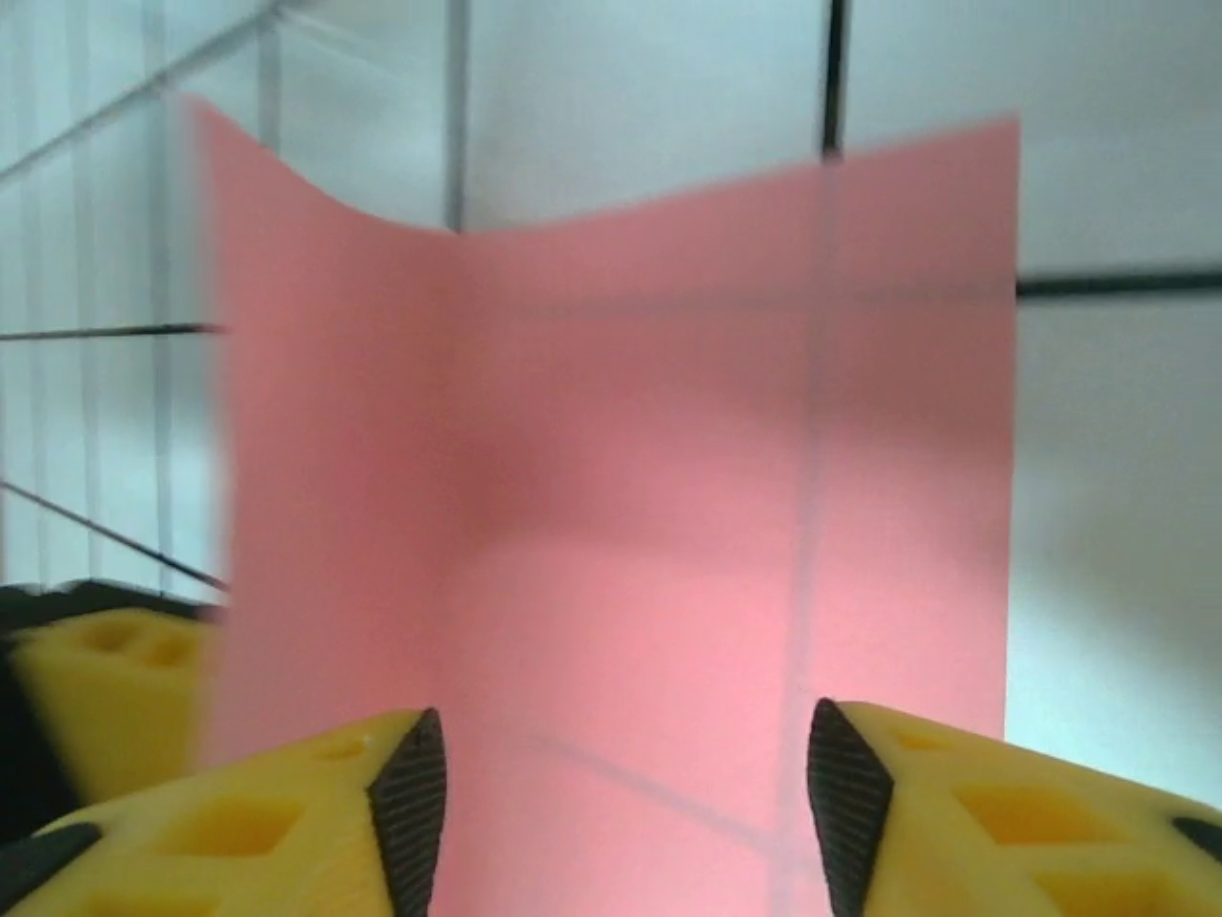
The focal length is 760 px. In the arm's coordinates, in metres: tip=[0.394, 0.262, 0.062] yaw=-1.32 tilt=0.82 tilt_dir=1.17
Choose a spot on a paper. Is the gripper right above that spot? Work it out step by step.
Paper: pixel (617, 486)
Spot straight below the gripper: (815, 660)
Gap right in the picture ≈ -0.043 m
Gap up in the picture ≈ 0.031 m
Picture right, in the arm's axes = (cos(yaw), sin(yaw)) = (cos(-1.32), sin(-1.32)) = (0.248, -0.969)
Picture up, in the arm's axes = (-sin(yaw), cos(yaw)) = (0.969, 0.248)
Move = gap right · picture right + gap up · picture up = -0.043 · (0.248, -0.969) + 0.031 · (0.969, 0.248) = (0.019, 0.049) m
Target = tip + move = (0.394, 0.262) + (0.019, 0.049) = (0.413, 0.311) m
Length of the move = √(0.019² + 0.049²) = 0.053 m
Lined up (within 0.02 m)? 0.053 ≥ 0.02, so no
